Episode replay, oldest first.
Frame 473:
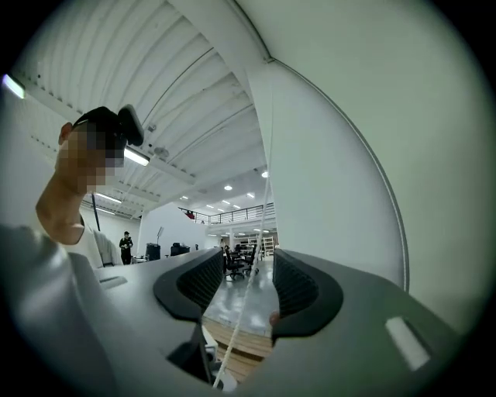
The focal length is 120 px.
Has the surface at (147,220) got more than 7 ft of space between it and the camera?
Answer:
yep
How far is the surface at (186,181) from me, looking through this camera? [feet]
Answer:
6.9
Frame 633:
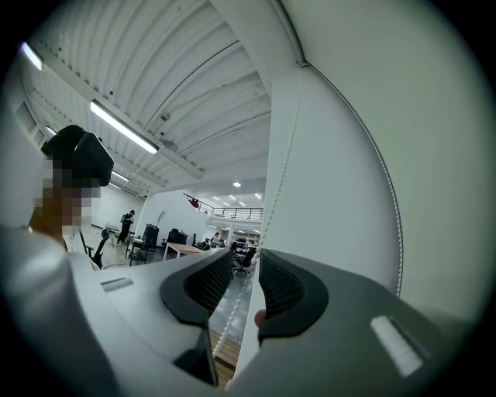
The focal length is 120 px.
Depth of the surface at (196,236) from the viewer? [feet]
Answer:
14.5
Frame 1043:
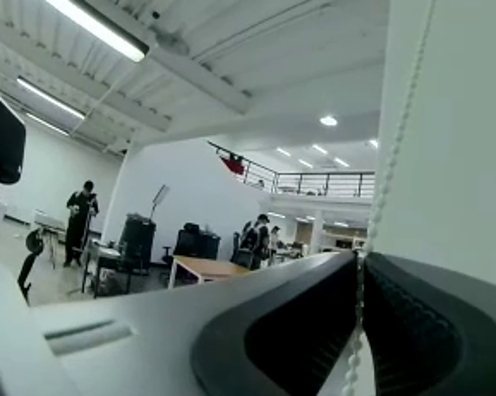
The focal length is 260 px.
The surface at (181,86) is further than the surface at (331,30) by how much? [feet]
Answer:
4.3
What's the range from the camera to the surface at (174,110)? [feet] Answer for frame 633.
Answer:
3.4
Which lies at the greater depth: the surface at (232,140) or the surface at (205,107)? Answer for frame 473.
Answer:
surface at (232,140)
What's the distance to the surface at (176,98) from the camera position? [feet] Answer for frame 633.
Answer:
3.0
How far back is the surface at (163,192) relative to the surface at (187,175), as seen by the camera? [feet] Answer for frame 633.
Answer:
2.4
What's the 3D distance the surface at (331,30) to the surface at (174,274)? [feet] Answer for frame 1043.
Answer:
11.9
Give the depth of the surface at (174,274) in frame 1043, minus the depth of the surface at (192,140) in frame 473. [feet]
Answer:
7.9
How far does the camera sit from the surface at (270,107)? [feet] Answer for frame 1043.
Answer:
6.7
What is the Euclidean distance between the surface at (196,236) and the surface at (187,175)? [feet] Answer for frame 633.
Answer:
10.1
